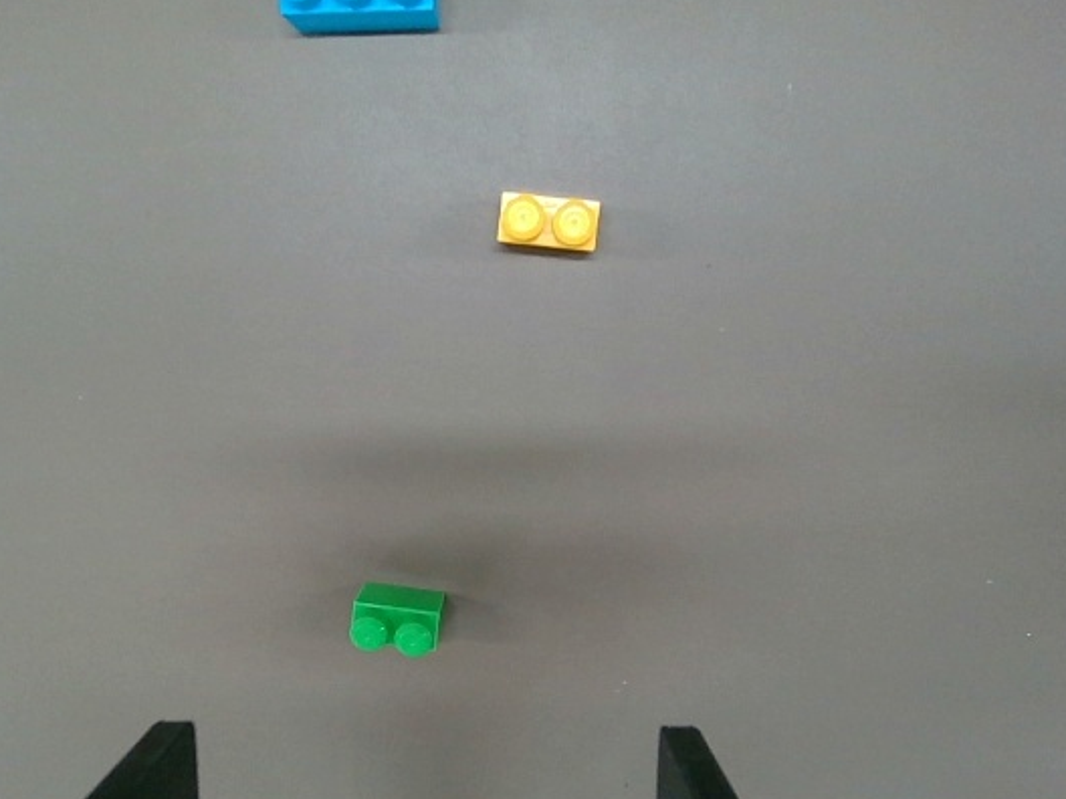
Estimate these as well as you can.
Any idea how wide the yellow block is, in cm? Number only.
3.2
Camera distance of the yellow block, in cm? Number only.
49.7
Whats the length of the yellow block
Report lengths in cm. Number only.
6.2
